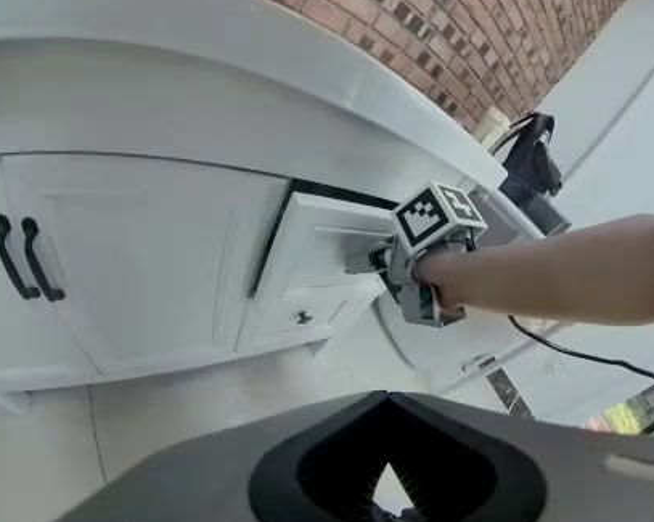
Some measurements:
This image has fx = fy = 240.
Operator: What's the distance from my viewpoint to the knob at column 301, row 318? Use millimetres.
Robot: 569 mm from the camera.
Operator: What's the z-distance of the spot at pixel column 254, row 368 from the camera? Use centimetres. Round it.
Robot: The spot at pixel column 254, row 368 sits about 75 cm away.
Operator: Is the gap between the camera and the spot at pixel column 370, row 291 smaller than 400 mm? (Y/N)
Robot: N
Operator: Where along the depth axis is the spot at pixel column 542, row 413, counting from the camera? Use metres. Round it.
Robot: It's 0.88 m away.
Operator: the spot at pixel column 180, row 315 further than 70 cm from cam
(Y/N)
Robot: N
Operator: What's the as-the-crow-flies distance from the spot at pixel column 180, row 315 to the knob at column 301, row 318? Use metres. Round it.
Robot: I'd say 0.26 m.
